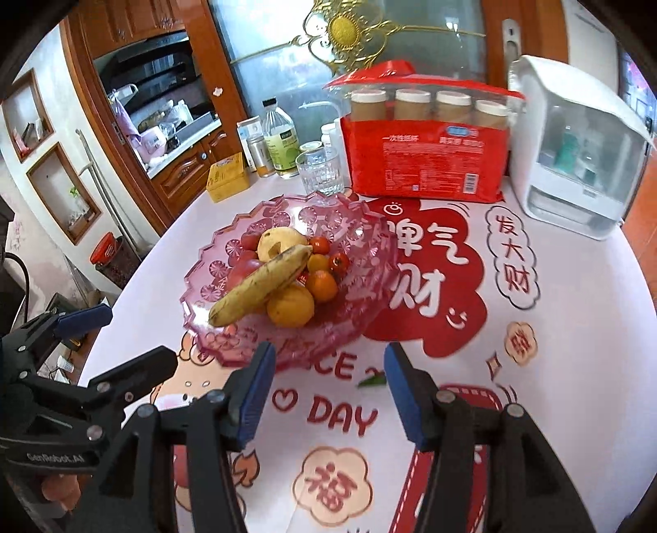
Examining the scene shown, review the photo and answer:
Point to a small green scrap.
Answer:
[372,381]

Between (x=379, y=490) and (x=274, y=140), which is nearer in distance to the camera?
(x=379, y=490)

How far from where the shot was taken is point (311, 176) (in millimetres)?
422

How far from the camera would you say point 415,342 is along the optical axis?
0.269 metres

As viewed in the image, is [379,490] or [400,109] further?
[400,109]

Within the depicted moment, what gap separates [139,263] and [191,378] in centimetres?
133.7

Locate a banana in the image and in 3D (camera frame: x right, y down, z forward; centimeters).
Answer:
(259, 285), at (-7.1, 0.3, 24.8)

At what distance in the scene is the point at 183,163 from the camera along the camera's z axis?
47.34 inches

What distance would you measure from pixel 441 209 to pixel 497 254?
132mm

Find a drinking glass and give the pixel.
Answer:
(322, 170)

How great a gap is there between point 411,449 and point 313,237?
29.5 centimetres

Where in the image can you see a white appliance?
[575, 148]

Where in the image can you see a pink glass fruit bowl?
[370,263]

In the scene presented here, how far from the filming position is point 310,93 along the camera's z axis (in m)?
0.479

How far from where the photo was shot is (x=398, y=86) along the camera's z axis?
0.290 meters

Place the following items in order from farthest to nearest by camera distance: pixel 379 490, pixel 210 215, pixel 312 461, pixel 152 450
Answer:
pixel 210 215 → pixel 312 461 → pixel 379 490 → pixel 152 450

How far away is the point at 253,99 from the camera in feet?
1.692

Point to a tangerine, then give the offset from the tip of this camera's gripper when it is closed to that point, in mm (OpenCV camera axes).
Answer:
(321, 285), offset (-10, -32, 167)

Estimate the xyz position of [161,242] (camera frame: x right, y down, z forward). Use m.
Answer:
(-0.421, -0.101, 0.523)

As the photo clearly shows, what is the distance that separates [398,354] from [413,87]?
1.281 ft

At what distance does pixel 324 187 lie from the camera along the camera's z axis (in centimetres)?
44.6

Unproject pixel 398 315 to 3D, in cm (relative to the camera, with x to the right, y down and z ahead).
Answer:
(8.4, 4.1, 29.5)

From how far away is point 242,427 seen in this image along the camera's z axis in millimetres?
66
